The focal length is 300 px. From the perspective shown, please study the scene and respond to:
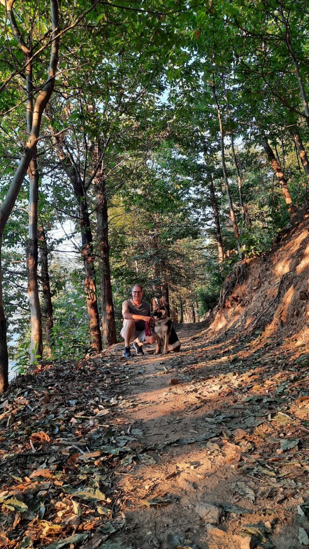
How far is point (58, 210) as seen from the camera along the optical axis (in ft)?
34.7

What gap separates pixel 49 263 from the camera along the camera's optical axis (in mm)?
15602

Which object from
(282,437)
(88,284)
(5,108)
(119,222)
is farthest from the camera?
(119,222)

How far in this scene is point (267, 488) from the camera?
6.70 ft

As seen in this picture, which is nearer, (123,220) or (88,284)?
(88,284)

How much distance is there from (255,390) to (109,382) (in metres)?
2.56

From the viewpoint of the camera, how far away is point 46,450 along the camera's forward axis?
2.78 meters

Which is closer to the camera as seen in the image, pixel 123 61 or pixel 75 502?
pixel 75 502

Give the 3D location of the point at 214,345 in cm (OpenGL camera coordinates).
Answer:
(158, -186, -779)

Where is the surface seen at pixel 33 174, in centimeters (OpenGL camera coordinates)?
(-257, 212, -634)

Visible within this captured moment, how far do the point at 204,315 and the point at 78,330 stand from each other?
12345 millimetres

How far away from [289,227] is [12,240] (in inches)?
401

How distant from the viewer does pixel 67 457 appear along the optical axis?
2633mm

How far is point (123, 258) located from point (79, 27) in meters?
14.4

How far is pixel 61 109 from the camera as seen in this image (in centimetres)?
864

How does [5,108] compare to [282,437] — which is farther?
[5,108]

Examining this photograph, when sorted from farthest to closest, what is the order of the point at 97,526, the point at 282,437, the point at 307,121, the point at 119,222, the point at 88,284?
1. the point at 119,222
2. the point at 88,284
3. the point at 307,121
4. the point at 282,437
5. the point at 97,526

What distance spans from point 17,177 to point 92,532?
4.26 meters

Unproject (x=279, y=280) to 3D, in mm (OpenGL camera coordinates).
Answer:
(3003, -149, -7188)

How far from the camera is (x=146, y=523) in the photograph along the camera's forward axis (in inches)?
73.6

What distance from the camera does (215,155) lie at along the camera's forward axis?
1630 centimetres

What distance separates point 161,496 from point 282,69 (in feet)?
23.2

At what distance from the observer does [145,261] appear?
20.8 metres
